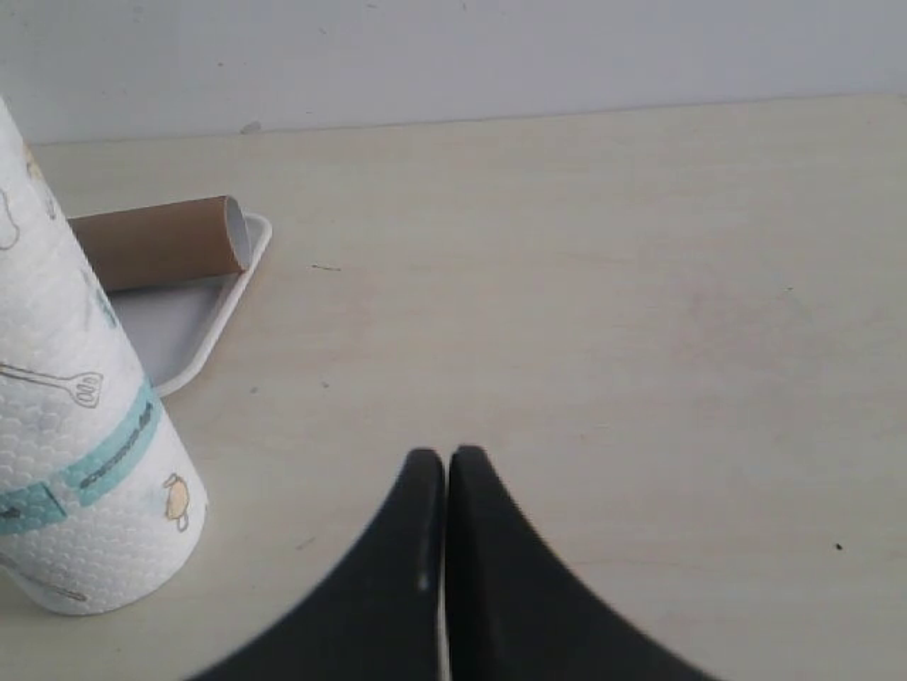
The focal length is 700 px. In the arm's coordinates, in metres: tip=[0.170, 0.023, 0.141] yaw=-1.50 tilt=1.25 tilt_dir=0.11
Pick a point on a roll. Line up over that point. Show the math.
Roll: at (102, 490)
Where the gripper would land: below the picture
Gap right in the picture ≈ -0.134 m
Gap up in the picture ≈ 0.085 m
Picture right, in the arm's axes = (cos(yaw), sin(yaw)) = (cos(-1.50), sin(-1.50)) = (0.071, -0.997)
Picture up, in the arm's axes = (-sin(yaw), cos(yaw)) = (0.997, 0.071)
Move = gap right × picture right + gap up × picture up = -0.134 × (0.071, -0.997) + 0.085 × (0.997, 0.071) = (0.075, 0.140) m
Goal = tip + move = (0.170, 0.023) + (0.075, 0.140) = (0.245, 0.163) m
Distance to move = √(0.075² + 0.140²) = 0.159 m
Lined up already (within 0.02 m)? 0.159 ≥ 0.02, so no
